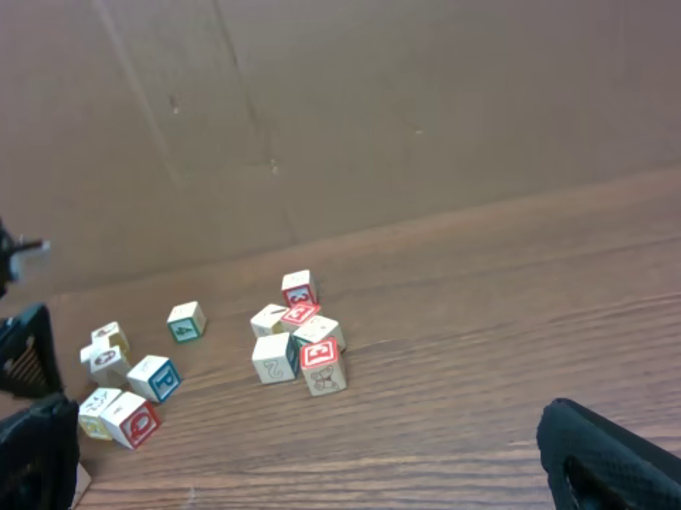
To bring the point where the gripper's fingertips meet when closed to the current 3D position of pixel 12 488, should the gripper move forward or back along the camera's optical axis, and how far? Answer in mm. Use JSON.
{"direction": "back", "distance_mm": 21}

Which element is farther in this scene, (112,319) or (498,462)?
(112,319)

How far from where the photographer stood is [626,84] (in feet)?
1.723

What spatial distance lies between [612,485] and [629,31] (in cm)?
57.3

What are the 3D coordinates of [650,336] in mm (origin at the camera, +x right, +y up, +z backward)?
(220, -58, -334)

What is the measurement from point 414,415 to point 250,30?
1.506 feet

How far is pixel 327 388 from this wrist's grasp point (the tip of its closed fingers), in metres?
0.281

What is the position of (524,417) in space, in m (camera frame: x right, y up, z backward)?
(0.119, -0.105, -0.303)

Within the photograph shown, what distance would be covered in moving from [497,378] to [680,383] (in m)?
0.109

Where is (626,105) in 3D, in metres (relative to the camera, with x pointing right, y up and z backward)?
(0.326, 0.171, -0.535)

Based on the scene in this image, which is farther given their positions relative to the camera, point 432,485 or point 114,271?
point 114,271

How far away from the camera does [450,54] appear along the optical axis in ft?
1.730

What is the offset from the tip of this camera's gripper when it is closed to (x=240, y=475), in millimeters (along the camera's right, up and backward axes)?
(-66, -120, -224)

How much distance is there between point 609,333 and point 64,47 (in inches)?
26.25

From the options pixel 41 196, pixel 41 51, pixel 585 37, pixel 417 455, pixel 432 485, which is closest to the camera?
pixel 432 485

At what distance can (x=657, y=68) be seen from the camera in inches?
20.28

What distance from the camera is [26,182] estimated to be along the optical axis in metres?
0.656

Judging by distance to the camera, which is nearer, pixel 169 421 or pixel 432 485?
pixel 432 485

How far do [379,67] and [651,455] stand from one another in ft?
1.746

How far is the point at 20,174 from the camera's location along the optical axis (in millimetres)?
651

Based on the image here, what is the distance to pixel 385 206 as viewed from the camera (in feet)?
2.026

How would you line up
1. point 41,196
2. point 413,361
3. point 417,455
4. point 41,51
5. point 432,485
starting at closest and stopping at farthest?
point 432,485
point 417,455
point 413,361
point 41,51
point 41,196

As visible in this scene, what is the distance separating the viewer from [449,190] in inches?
23.63

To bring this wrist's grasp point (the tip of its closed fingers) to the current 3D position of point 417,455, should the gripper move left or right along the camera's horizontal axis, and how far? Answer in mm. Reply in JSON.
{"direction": "right", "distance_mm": 54}

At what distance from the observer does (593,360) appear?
1.081 feet

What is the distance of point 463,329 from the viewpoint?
0.396m

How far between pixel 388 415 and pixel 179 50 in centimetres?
48.4
